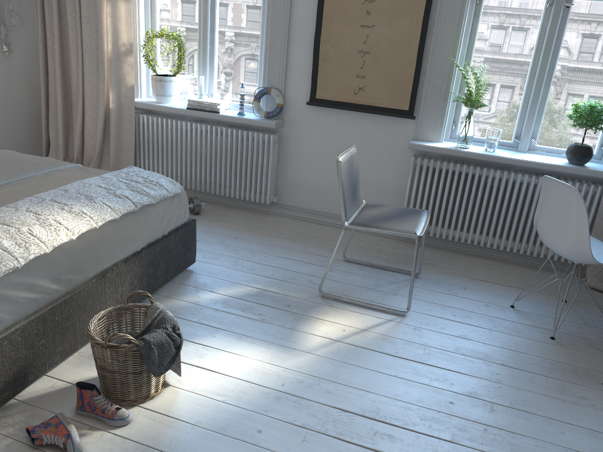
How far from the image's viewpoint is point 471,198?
354 centimetres

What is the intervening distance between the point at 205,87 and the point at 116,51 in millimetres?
701

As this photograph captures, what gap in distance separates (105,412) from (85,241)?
70 cm

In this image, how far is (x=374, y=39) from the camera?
3.50m

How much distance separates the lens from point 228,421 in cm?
199

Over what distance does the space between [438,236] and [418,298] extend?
0.79 meters

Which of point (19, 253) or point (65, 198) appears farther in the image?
point (65, 198)

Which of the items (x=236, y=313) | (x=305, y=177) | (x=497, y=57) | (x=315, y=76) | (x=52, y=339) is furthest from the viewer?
(x=305, y=177)

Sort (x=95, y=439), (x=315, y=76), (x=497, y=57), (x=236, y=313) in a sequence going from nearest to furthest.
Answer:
(x=95, y=439), (x=236, y=313), (x=497, y=57), (x=315, y=76)

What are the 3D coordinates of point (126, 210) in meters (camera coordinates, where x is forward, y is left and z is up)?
(2.42, 0.81, 0.12)

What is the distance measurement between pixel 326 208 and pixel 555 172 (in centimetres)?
161

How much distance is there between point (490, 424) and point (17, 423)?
1795 millimetres

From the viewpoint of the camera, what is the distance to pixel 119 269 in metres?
2.42

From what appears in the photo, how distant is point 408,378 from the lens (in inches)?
91.8

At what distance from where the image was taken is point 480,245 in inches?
143

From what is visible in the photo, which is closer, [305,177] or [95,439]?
[95,439]

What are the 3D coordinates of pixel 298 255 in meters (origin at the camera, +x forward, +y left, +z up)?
(3.47, 0.02, -0.13)

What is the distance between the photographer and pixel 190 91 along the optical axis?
4.24 m

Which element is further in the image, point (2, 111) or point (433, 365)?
point (2, 111)

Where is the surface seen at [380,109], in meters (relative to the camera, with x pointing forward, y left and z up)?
(3.65, -0.55, 0.88)

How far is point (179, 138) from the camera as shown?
411 centimetres

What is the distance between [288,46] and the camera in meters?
3.74

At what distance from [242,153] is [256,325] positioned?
5.86 feet
